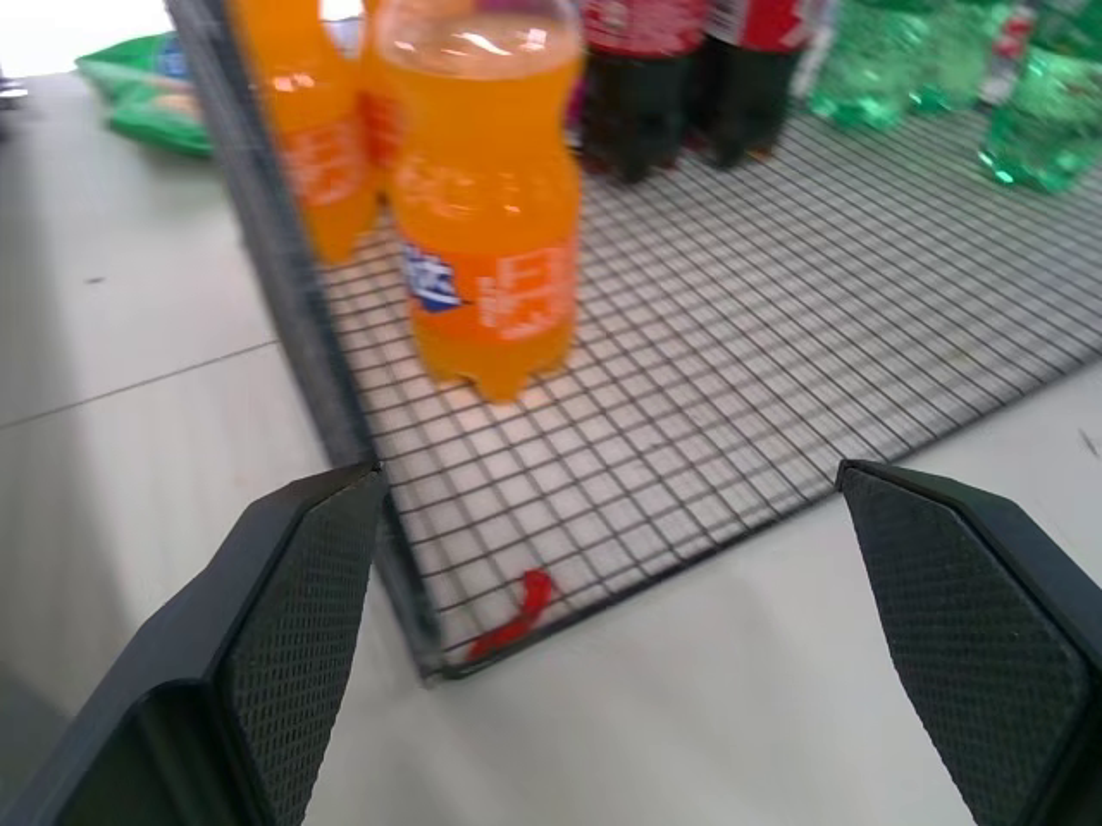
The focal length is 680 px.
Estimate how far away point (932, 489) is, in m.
0.082
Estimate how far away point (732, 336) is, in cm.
28.2
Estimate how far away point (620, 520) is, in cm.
21.9
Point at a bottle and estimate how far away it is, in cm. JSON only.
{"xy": [484, 193], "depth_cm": 19.9}
